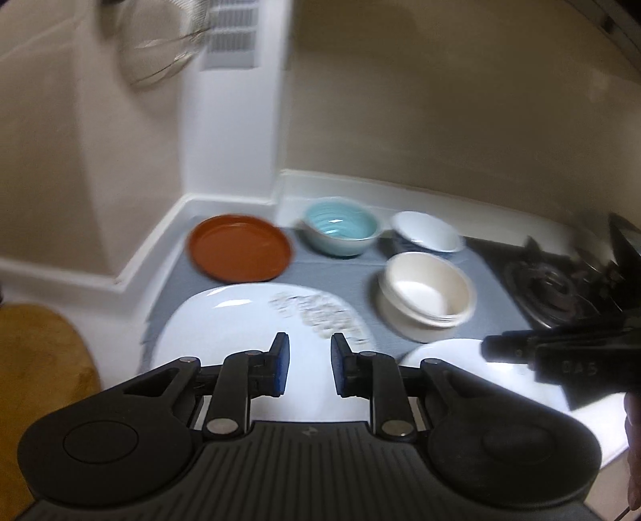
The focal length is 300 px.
[request] From the camera's point of view, which is nearer: the spot at pixel (x=398, y=45) or the spot at pixel (x=170, y=144)?
[reply] Looks like the spot at pixel (x=170, y=144).
[request] how much further is the spot at pixel (x=381, y=408) than the spot at pixel (x=310, y=488) from the cam
[centimeters]
[reply] Roughly 2.6 cm farther from the camera.
[request] How far into the scene is the spot at pixel (x=195, y=307), counting from the camera in centimeters?
[reply] About 29.1 cm.
